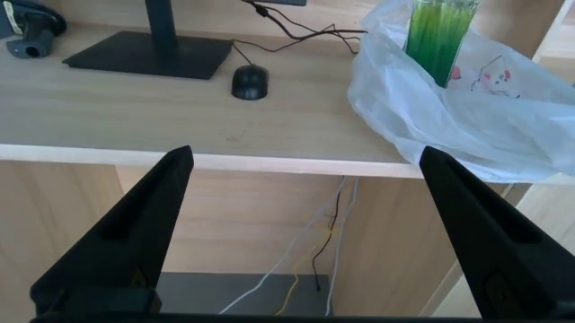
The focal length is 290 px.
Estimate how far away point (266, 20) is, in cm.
65.6
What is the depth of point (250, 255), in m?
1.10
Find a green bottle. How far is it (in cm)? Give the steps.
Location: (438, 36)
Opposite edges: (409, 23), (460, 43)
Size in pixels = sqrt((460 - 409)^2 + (43 - 23)^2) = 55 px
True size: about 5.8 cm
Depth = focal length * true size / size in pixels = 290 * 5.8 / 55 = 30.6 cm
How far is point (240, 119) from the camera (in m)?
0.35
